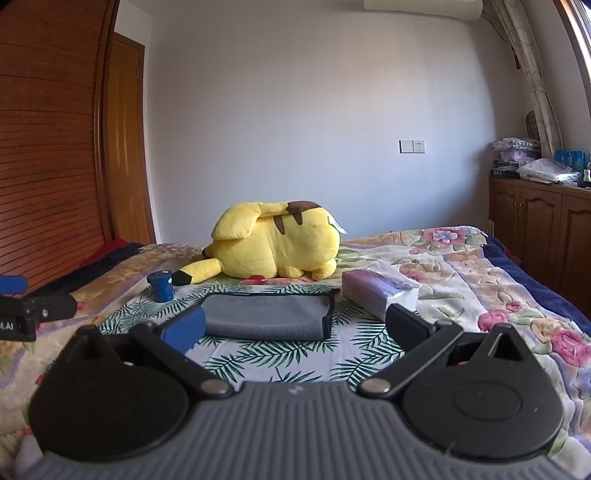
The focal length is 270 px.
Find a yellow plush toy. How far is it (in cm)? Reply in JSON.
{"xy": [288, 239], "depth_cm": 76.0}
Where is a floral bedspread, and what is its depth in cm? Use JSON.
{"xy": [464, 289], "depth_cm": 57.5}
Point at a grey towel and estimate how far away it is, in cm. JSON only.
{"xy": [236, 315], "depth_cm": 51.0}
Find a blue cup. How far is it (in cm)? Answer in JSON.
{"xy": [161, 280], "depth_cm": 58.9}
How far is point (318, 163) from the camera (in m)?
1.675
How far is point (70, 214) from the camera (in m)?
0.717
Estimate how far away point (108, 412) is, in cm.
3.9
